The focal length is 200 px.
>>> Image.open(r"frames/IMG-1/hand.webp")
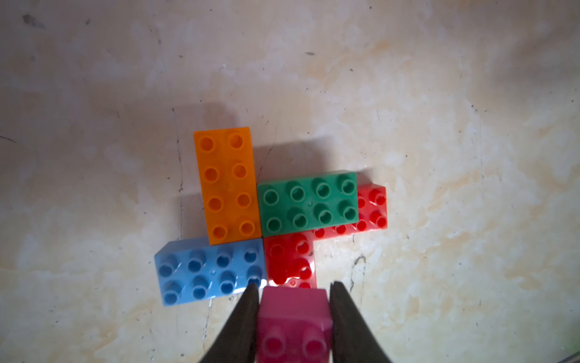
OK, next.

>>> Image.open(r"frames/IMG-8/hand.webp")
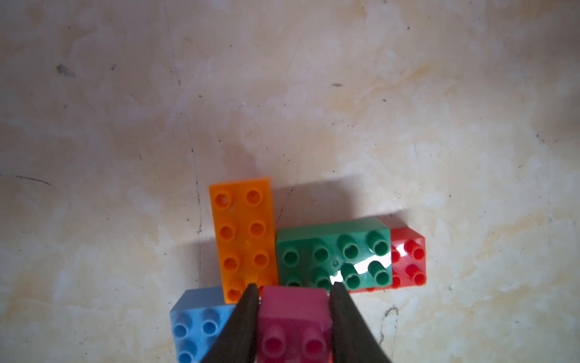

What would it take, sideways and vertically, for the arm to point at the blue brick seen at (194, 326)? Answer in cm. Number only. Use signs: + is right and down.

[-5.6, +3.4]

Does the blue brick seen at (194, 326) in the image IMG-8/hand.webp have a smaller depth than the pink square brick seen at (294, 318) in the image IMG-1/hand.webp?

no

